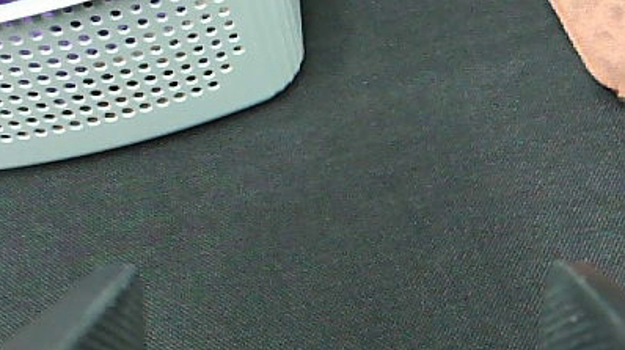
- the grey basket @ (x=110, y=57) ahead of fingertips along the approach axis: 28 cm.
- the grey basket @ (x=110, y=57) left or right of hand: Left.
